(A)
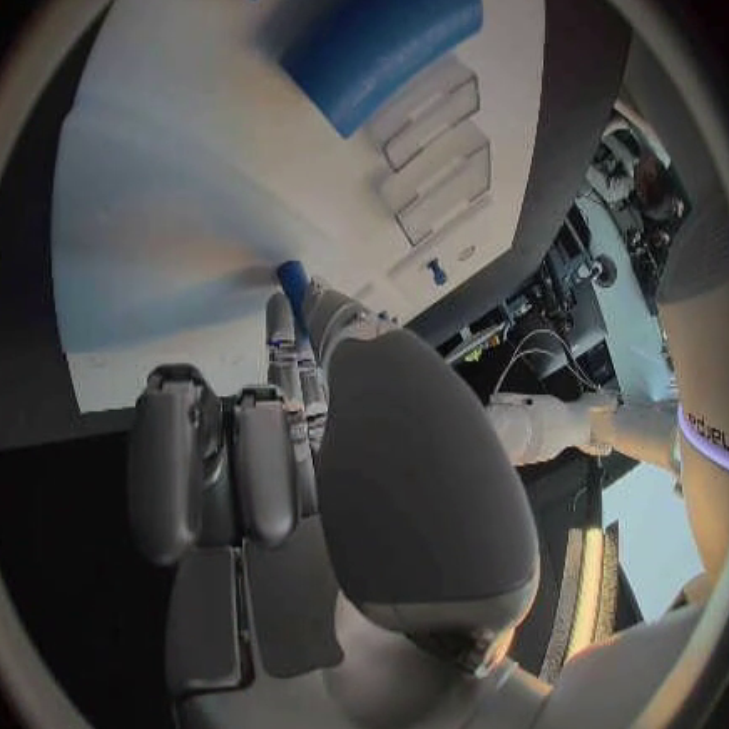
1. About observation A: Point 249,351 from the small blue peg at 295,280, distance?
10.6 cm
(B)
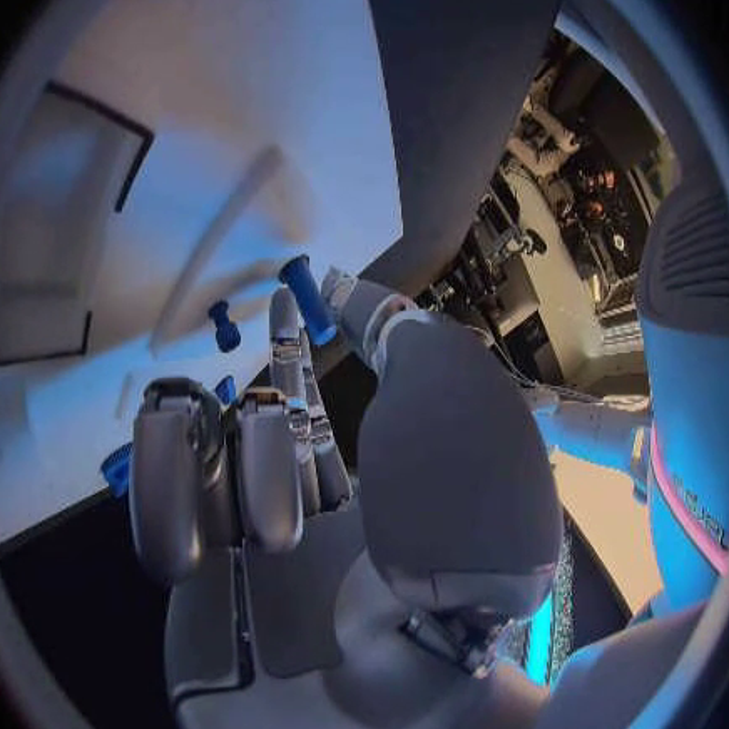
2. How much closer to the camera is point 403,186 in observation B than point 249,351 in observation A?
5.7 cm
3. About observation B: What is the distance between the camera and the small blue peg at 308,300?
12.2 cm
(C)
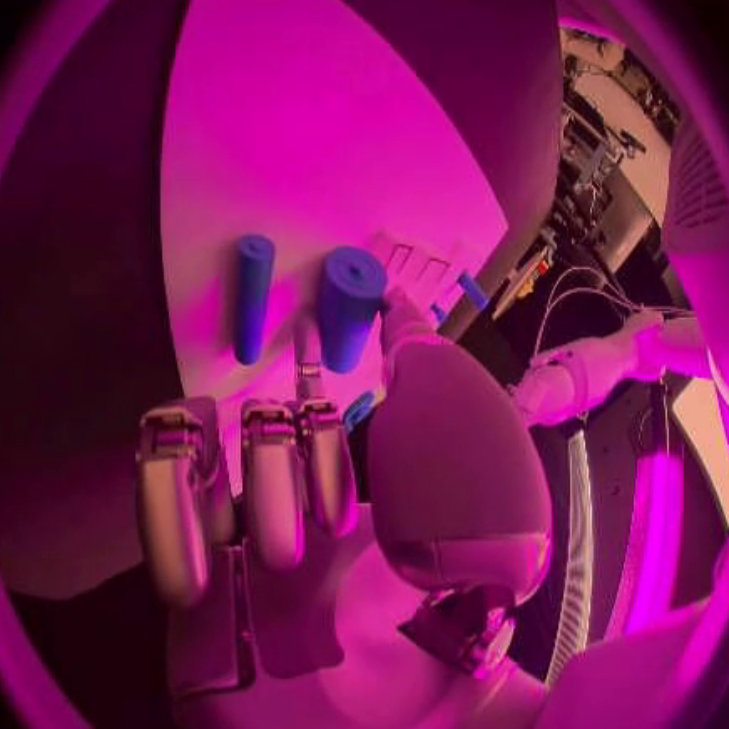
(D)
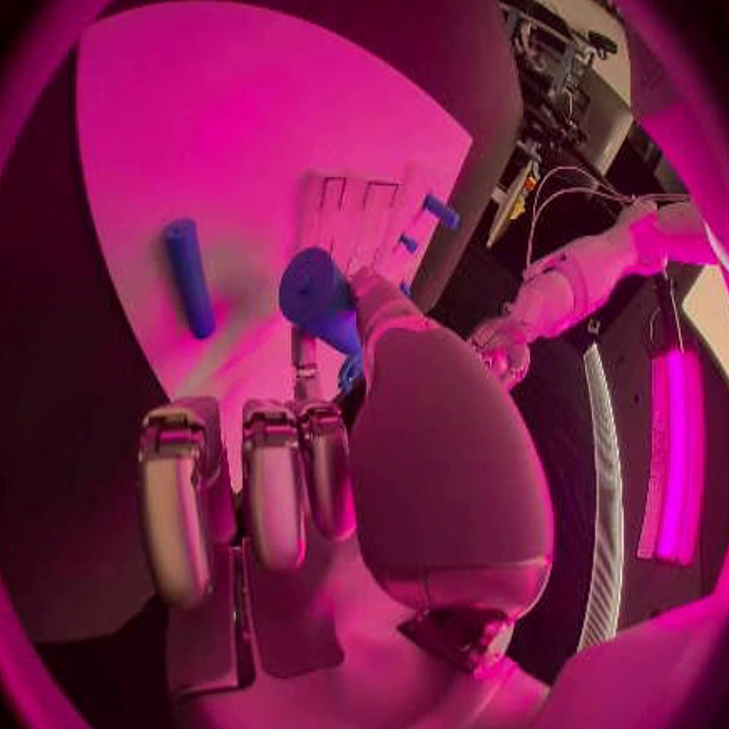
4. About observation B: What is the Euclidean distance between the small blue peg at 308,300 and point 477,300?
54.7 cm
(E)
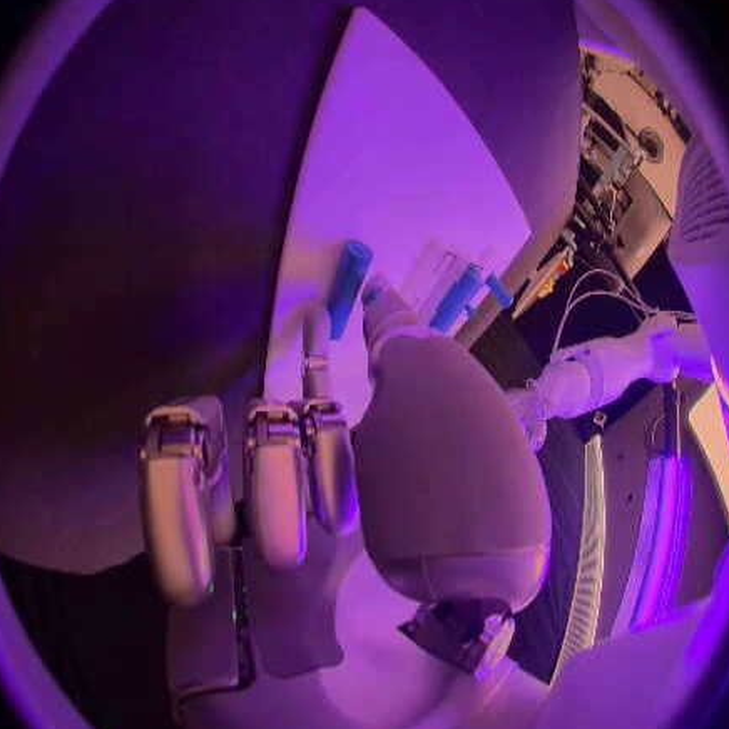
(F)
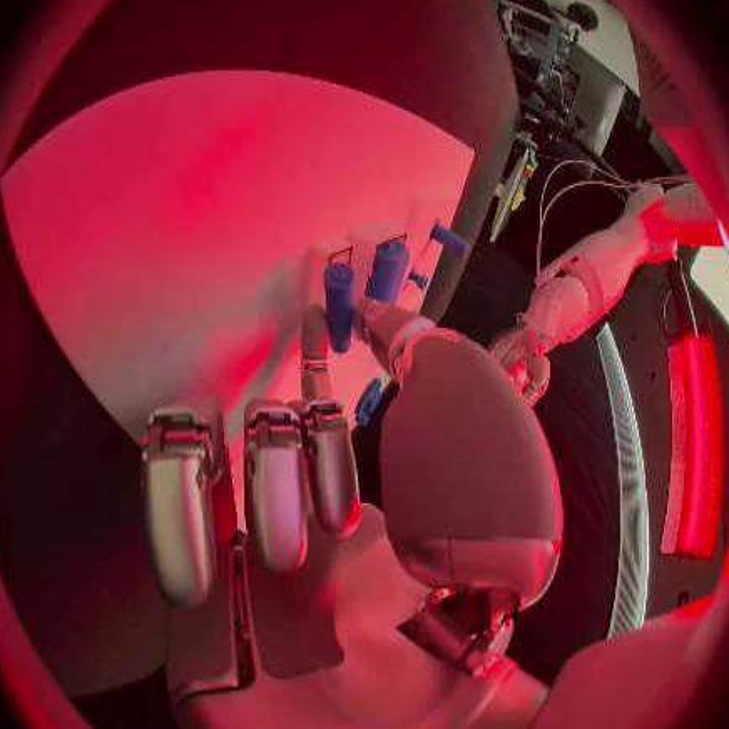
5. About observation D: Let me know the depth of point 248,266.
11.9 cm
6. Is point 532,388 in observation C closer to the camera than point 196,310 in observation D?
nope
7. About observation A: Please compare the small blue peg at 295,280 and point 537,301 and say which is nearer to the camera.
the small blue peg at 295,280
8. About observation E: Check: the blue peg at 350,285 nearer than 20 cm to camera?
yep
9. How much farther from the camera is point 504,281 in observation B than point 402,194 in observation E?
126.8 cm
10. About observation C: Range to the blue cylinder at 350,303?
10.7 cm
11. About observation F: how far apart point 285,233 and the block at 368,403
28.7 cm
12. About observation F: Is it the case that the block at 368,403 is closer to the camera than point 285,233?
nope
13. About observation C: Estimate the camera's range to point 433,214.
14.8 cm
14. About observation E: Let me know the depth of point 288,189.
7.6 cm
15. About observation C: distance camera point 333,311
11.4 cm
